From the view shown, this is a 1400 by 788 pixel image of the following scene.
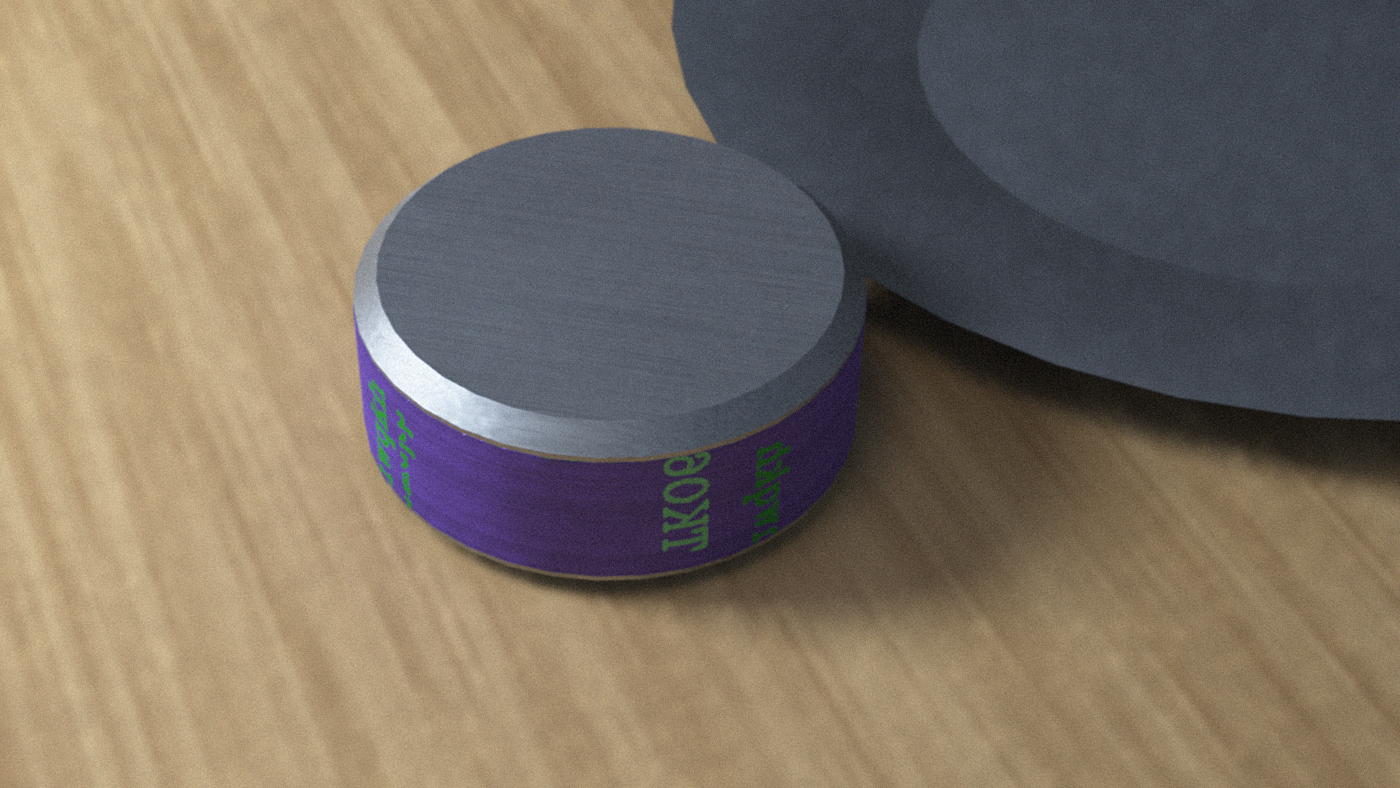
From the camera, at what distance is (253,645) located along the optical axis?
36.8 cm

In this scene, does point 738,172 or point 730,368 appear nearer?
point 730,368

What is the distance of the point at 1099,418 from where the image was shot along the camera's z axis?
0.41m

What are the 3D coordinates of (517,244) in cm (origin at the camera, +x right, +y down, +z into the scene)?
(-3.0, -2.5, 38.9)

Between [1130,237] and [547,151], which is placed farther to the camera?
[1130,237]

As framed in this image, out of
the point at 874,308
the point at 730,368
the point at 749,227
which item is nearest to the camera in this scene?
the point at 730,368

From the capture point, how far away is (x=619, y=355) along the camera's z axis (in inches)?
14.51

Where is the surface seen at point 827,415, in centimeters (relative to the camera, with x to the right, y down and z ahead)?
(2.1, 0.3, 37.7)

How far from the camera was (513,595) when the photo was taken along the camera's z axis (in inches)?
14.86

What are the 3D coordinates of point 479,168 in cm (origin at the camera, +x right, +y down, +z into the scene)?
(-3.8, -3.9, 40.5)

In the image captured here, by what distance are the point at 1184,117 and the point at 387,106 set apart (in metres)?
0.16

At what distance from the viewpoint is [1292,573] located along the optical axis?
0.39 metres

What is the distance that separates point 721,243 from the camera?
39.0 centimetres

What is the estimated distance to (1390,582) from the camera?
0.38 m

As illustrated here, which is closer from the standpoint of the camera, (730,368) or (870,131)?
(730,368)

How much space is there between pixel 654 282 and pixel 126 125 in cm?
14.4

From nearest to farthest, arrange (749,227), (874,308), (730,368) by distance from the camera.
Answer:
(730,368), (749,227), (874,308)

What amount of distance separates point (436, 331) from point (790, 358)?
5.6cm

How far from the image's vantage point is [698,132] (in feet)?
1.55

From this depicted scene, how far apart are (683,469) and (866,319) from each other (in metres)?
0.08

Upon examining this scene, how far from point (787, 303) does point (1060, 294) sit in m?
0.06

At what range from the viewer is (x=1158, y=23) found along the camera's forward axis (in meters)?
0.50

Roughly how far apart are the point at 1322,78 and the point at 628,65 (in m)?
0.14
